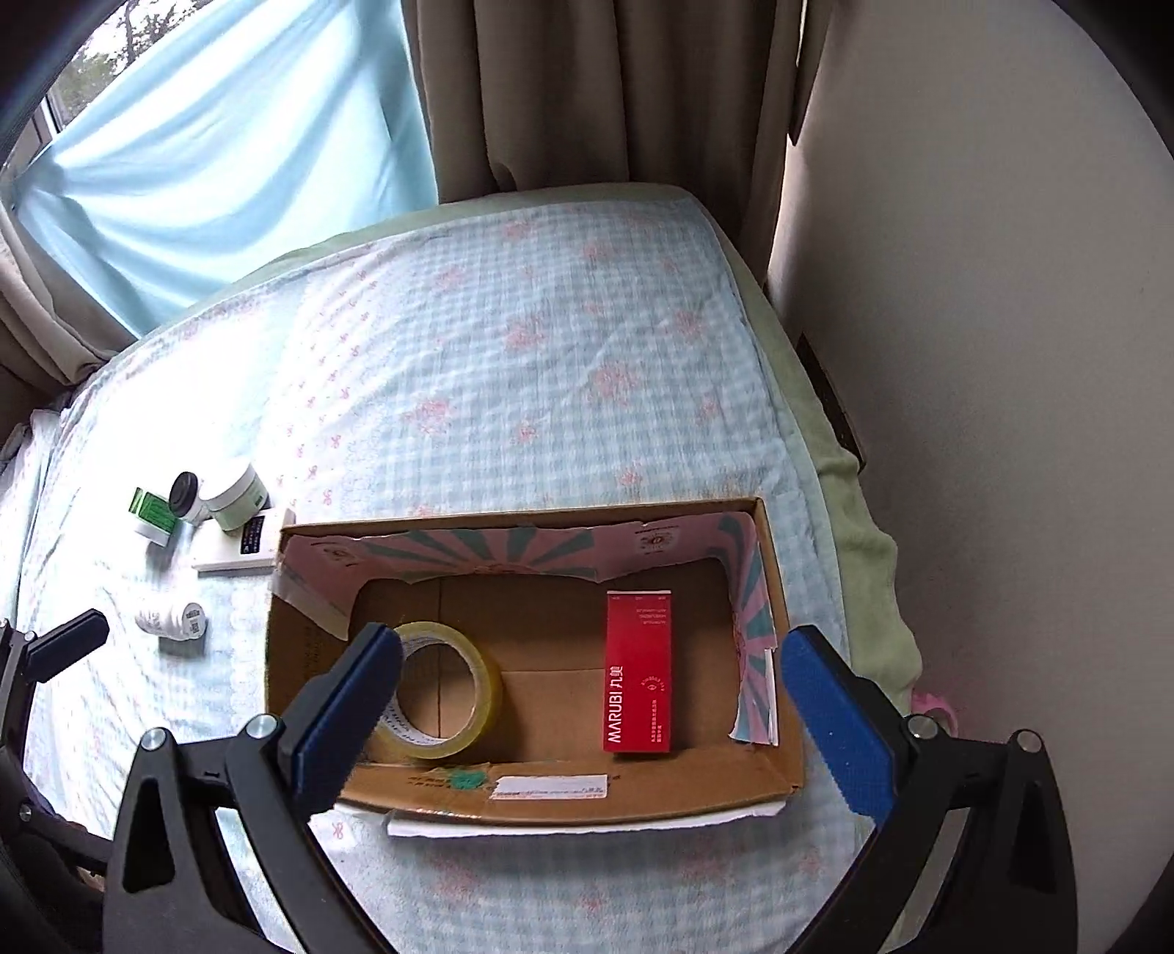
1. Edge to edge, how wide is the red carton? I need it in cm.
4.1 centimeters
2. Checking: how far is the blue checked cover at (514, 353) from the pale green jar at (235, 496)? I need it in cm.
31.1 centimeters
